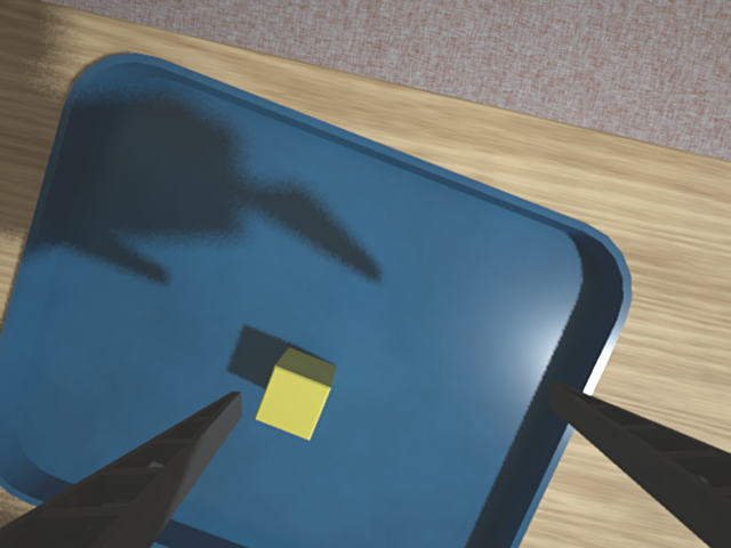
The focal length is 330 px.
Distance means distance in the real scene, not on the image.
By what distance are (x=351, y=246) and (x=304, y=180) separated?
0.044 m

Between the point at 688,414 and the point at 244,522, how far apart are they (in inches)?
10.71

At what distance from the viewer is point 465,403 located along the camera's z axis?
19.1 cm

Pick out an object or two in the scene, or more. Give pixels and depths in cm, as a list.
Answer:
- tray (320, 264): 18.5 cm
- block (296, 393): 16.2 cm

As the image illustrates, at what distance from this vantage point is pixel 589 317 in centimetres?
18.5

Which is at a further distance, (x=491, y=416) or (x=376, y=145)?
(x=491, y=416)

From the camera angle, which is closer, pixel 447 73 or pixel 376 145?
pixel 376 145

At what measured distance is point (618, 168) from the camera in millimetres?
180

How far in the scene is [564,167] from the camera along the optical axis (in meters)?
0.180

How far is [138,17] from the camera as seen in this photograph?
0.891 metres

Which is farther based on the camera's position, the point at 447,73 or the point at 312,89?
the point at 447,73

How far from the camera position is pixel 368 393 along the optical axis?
0.629 feet

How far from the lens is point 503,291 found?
0.605ft

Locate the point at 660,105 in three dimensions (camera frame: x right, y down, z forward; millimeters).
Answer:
(796, -454, 885)

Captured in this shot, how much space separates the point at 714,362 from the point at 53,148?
1.240 ft

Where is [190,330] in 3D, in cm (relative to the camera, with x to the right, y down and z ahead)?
(-10.2, 3.3, 19.0)

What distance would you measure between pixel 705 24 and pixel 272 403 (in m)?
1.377

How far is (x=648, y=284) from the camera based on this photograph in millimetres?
185
